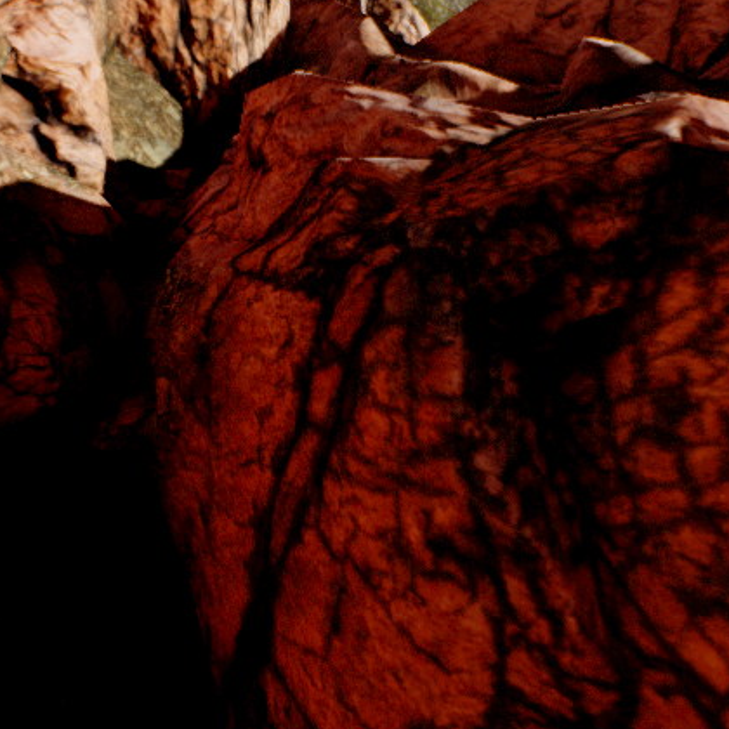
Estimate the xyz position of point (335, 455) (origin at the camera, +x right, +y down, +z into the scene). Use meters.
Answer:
(-0.44, 1.24, 7.90)

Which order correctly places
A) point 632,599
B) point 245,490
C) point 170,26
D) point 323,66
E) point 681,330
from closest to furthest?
1. point 632,599
2. point 681,330
3. point 245,490
4. point 170,26
5. point 323,66

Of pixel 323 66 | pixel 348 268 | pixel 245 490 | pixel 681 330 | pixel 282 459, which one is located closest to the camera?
pixel 681 330

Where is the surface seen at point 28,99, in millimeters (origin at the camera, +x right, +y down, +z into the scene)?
(-10494, -8254, 15480)

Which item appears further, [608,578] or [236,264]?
[236,264]

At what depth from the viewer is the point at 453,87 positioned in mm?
20094

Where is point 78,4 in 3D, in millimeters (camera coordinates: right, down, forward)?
(-11054, -13957, 19096)

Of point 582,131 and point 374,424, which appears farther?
point 582,131

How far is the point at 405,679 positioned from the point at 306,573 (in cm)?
181

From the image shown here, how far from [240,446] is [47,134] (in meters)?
12.9

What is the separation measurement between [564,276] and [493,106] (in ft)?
51.7

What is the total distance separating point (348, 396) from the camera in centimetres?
775

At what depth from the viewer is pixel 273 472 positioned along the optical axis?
28.8ft

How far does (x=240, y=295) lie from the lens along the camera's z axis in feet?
32.6

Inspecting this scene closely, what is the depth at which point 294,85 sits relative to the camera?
1135 centimetres

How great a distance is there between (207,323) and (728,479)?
817cm

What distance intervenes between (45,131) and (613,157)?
16069 millimetres

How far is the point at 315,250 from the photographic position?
887cm

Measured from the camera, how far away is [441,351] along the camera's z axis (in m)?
6.94

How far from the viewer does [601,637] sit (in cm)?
596

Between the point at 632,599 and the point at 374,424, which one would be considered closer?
the point at 632,599

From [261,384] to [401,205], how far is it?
3709mm

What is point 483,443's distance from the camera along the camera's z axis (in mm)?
6711
